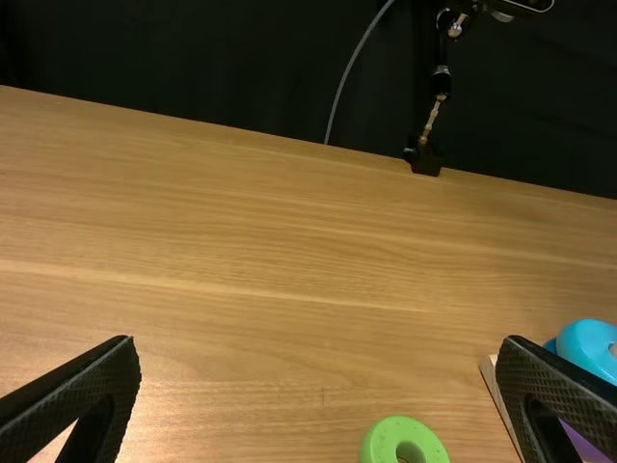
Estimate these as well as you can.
Q1. Next: pixel x=409, y=135 or pixel x=331, y=357, which is closer to the camera? Tell me briefly.
A1. Going with pixel x=331, y=357.

Q2. Compare the depth of pixel x=77, y=117 and pixel x=567, y=355. Which is farther? Answer in a sentence.
A2. That would be pixel x=77, y=117.

Q3. Work out which of pixel x=247, y=97 and pixel x=108, y=419 is closer to the camera. Answer in a sentence.
A3. That's pixel x=108, y=419.

Q4. I want to know how far pixel x=252, y=127 is from the camera. Tell me briefly.
A4. 677mm.

Q5. What's the length of the vector from pixel x=252, y=127 to pixel x=409, y=135? Tell me briefly.
A5. Best guess: 291mm.

Q6. Can you measure pixel x=331, y=357 to pixel x=77, y=117? Tell me briefly.
A6. Looks like 463mm.

